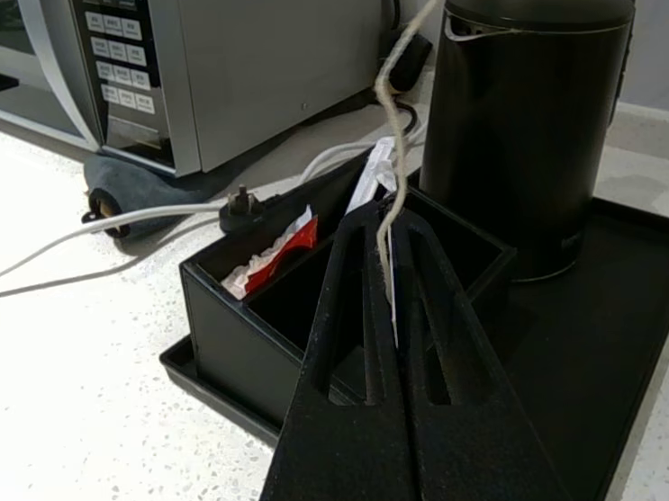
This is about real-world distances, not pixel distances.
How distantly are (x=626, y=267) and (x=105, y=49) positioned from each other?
0.440 m

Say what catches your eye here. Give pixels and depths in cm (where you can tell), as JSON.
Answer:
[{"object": "black tray", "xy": [657, 282], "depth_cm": 41.9}, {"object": "string", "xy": [401, 141]}, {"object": "kettle", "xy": [521, 122], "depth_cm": 36.4}]

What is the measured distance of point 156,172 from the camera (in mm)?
520

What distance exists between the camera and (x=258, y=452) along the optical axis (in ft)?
1.021

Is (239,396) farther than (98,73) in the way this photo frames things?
No

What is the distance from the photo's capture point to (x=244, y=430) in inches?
12.74

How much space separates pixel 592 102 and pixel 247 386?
0.886ft

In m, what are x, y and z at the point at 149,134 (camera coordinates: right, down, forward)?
(-0.158, -0.099, 0.500)

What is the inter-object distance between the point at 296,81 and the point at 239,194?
6.85 inches

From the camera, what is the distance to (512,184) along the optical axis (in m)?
0.388

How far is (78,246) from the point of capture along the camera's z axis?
1.542 feet

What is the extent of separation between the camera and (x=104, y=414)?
331mm

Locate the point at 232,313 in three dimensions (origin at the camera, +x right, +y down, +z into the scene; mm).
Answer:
(-49, 31, 284)

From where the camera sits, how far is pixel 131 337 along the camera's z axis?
0.384 m

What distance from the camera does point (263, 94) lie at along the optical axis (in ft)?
1.823

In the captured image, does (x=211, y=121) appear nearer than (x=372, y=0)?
Yes

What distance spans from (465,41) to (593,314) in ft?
0.647

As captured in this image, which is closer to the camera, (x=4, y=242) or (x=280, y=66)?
(x=4, y=242)
